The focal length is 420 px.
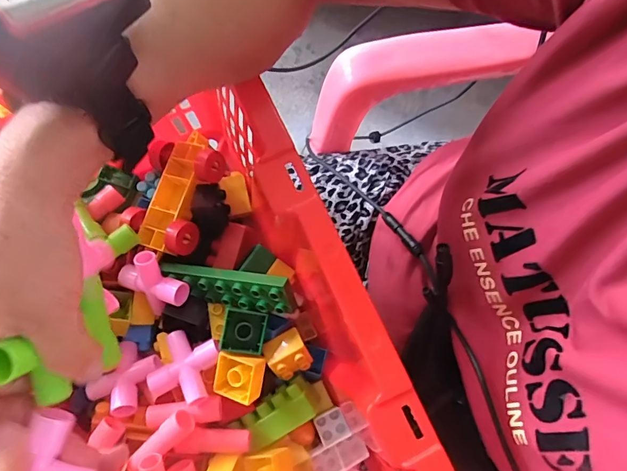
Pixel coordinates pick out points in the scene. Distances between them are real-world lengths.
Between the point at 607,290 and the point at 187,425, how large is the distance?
0.909 feet

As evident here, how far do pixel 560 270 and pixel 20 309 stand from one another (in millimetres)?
275

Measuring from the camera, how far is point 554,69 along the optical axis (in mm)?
208

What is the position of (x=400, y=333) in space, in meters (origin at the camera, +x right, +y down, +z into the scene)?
(0.084, 0.095, 0.405)

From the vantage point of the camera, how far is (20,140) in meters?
0.186

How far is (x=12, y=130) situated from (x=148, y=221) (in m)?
0.170

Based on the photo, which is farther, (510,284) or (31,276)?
(510,284)

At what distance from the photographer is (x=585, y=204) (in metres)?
0.208

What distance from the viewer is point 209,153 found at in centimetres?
34.4

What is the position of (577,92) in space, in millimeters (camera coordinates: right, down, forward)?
(125, -68, 198)

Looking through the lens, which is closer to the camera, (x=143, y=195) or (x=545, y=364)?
(x=545, y=364)

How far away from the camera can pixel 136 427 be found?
33.0 centimetres

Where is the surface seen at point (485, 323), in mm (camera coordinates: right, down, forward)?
(120, 61, 292)

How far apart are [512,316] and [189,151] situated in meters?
0.283

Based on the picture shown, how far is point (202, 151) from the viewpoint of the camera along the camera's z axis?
34.6cm

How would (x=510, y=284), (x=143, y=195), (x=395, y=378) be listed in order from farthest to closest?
1. (x=143, y=195)
2. (x=510, y=284)
3. (x=395, y=378)

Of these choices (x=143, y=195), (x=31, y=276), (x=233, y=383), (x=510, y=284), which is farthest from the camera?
(x=143, y=195)

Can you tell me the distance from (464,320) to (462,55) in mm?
250

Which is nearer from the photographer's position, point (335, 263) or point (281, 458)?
point (335, 263)

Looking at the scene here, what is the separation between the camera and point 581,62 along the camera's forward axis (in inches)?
7.67

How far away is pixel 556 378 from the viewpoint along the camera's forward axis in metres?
0.235

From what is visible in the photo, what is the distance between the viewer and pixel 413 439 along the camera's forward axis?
0.751 ft

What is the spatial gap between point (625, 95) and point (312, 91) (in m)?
0.879
